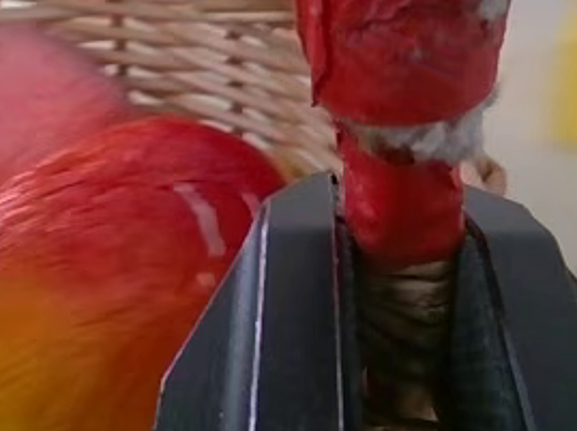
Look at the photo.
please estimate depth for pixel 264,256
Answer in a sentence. Seen from the camera, pixel 264,256 lies at a depth of 7.4 cm.
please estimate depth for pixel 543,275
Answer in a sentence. Seen from the camera, pixel 543,275 lies at a depth of 7.2 cm.
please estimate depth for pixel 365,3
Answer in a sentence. Seen from the camera, pixel 365,3 lies at a depth of 6.3 cm.
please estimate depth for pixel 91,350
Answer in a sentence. Seen from the camera, pixel 91,350 lies at a depth of 12.4 cm.
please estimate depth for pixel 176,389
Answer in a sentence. Seen from the camera, pixel 176,389 lies at a depth of 6.5 cm.
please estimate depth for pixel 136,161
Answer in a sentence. Seen from the camera, pixel 136,161 lies at a depth of 15.1 cm.
